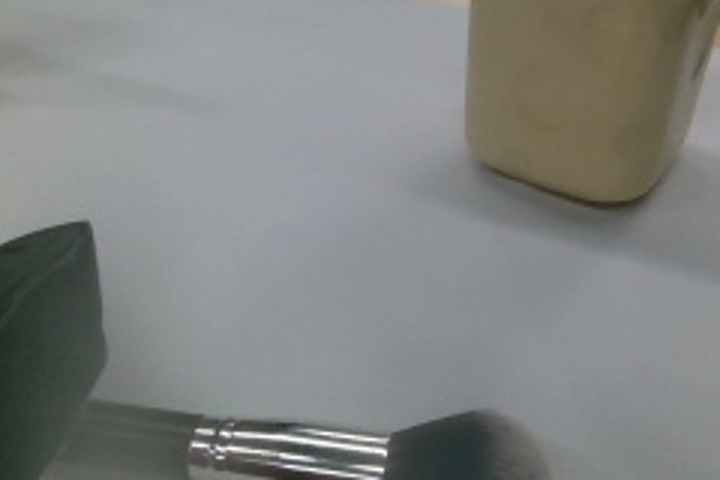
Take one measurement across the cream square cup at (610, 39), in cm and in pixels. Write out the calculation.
True size ≈ 9.0 cm
Edges: (468, 28), (710, 48)
Apparent size = √((710 − 468)² + (48 − 28)²) = 243 px
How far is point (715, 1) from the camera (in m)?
0.23
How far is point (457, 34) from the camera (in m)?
0.42
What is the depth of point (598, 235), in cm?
24.9
